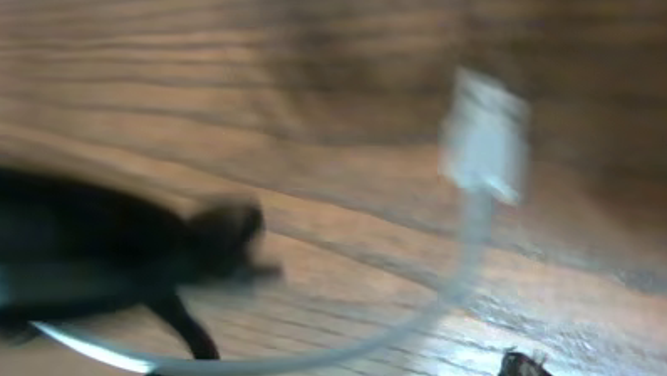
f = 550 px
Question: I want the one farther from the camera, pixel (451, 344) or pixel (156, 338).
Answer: Pixel (156, 338).

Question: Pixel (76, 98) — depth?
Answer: 0.248 meters.

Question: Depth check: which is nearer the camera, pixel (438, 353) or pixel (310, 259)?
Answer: Pixel (438, 353).

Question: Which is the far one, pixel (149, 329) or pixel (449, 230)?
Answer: Pixel (149, 329).

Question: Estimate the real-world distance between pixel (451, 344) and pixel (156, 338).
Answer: 0.131 meters.

